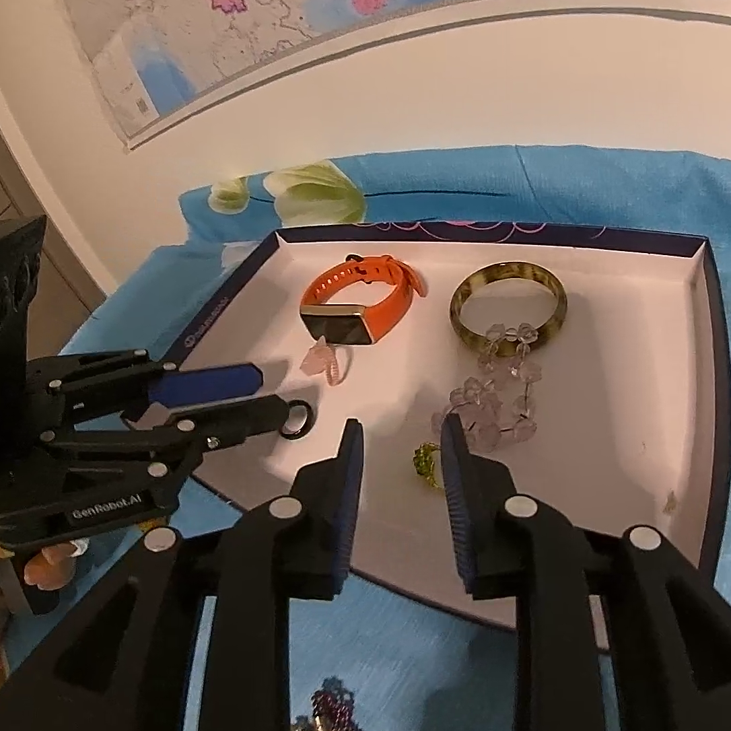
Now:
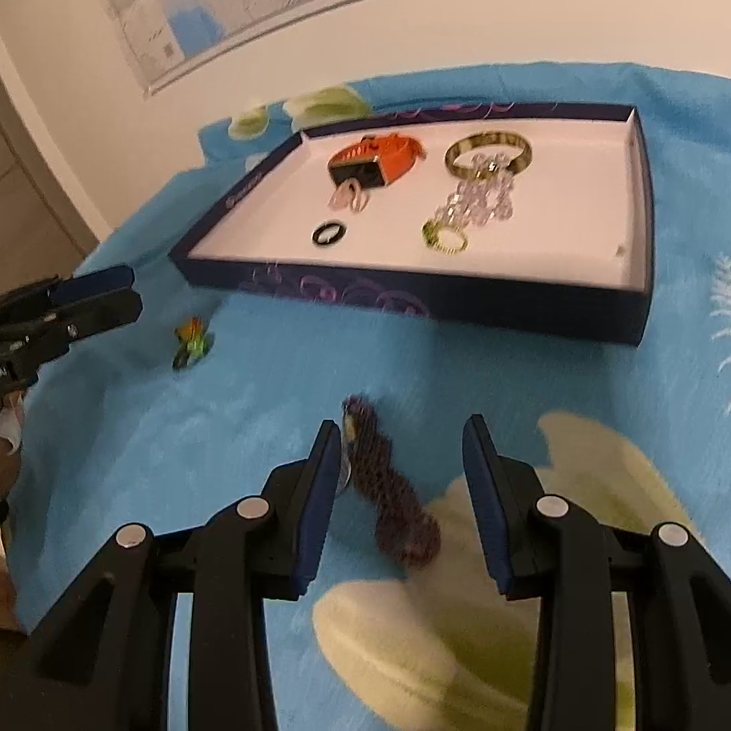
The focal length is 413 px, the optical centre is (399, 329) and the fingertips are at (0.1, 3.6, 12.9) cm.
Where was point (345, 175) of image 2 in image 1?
[321, 326]
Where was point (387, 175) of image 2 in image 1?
[373, 331]
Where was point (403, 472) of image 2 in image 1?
out of view
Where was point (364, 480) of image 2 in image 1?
out of view
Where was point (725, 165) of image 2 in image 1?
out of view
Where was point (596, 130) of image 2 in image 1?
[651, 263]
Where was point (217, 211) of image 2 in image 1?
[176, 351]
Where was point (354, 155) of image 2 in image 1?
[335, 287]
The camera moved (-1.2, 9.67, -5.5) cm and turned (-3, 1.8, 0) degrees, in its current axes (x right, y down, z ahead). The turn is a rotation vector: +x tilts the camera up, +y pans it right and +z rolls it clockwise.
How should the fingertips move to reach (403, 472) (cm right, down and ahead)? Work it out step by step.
Match in image 1: out of view, so can't triangulate
Depth ≈ 14.3 cm
Right of the camera ≈ 0.1 cm
Down from the camera ≈ 5.2 cm
Offset = (right, down, depth) - fingertips = (0.1, 5.2, 14.3) - (0.1, 3.6, 12.9) = (0.0, 1.6, 1.4) cm
Between the fingers? no
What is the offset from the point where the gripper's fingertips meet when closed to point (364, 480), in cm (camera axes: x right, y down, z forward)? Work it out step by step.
Match in image 1: out of view, so can't triangulate
Depth ≈ 14.5 cm
Right of the camera ≈ -1.3 cm
Down from the camera ≈ 5.6 cm
Offset = (right, down, depth) - fingertips = (-1.3, 5.6, 14.5) - (0.1, 3.6, 12.9) = (-1.4, 2.0, 1.6) cm
Between the fingers? no
